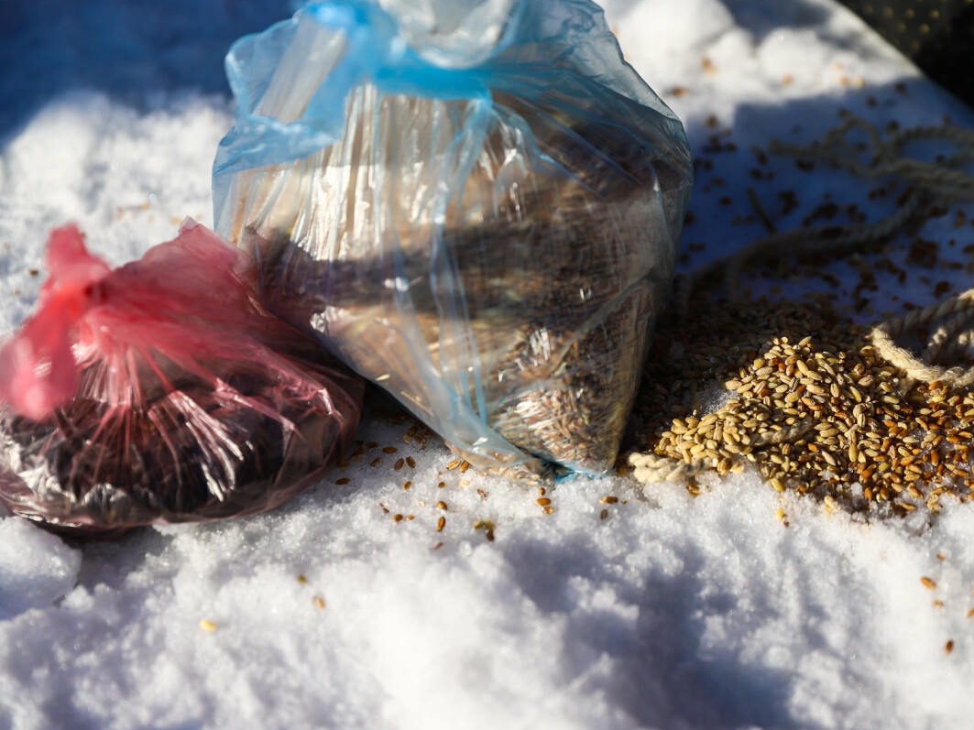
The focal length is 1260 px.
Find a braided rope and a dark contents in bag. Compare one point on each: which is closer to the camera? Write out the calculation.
Braided rope: at (959, 306), depth ~ 36.0 cm
Dark contents in bag: at (499, 280), depth ~ 29.3 cm
Compare the depths: 29.3 < 36.0
Closer to the camera: dark contents in bag
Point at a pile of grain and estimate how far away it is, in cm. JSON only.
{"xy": [842, 415], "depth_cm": 32.8}
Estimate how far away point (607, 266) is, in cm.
30.5
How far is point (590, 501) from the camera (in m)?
0.323
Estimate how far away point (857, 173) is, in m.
0.421
